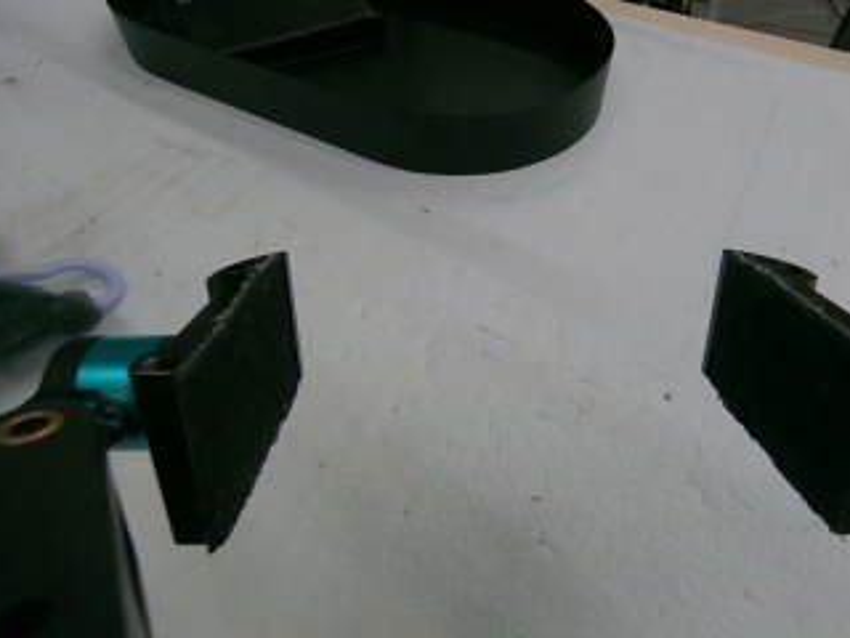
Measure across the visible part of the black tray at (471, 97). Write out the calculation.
Real span: about 21.4 cm
Edge pixels: (184, 86), (604, 86)
Span in the image = 604 - 184 = 420 px
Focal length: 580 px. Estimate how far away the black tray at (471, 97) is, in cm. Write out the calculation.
Distance = focal length * real span / span in the image = 580 * 21.4 / 420 = 29.6 cm
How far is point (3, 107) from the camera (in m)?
0.296
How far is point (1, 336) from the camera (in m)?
0.171
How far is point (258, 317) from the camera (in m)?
0.094
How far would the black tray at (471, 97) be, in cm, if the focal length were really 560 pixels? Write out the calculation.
Distance = focal length * real span / span in the image = 560 * 21.4 / 420 = 28.5 cm
